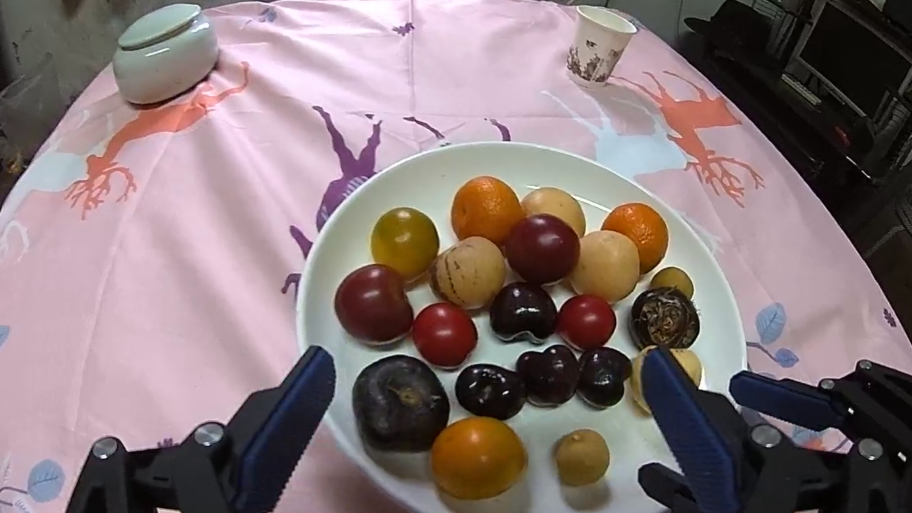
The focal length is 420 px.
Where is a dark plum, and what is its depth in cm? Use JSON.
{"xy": [490, 391], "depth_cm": 17.4}
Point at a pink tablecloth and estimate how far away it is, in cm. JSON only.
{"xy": [149, 238], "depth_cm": 22.7}
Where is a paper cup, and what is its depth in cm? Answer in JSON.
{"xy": [598, 44], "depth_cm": 40.7}
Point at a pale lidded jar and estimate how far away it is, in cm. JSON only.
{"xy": [164, 55], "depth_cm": 30.7}
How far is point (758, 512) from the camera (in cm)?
4.9
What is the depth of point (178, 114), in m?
0.323
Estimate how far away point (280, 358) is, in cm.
19.6
